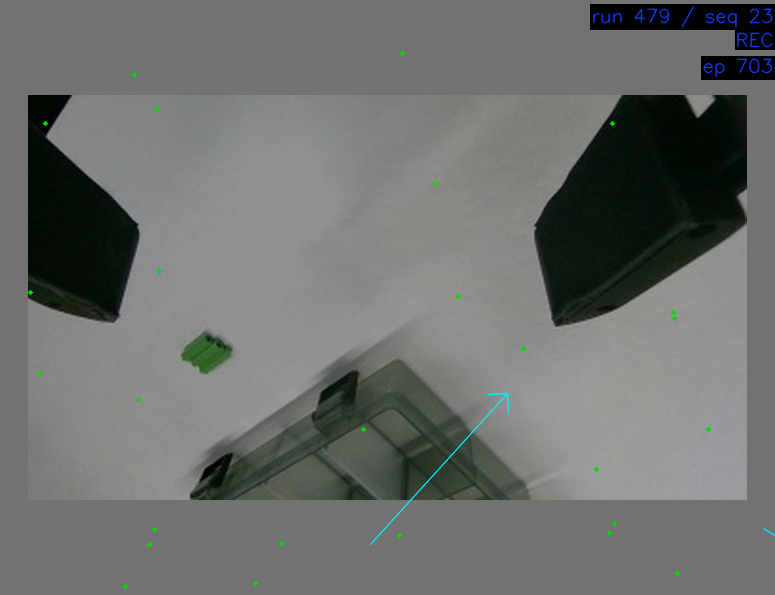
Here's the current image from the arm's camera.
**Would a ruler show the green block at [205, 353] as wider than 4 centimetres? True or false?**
false

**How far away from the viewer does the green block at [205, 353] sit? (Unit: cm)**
24.0 centimetres

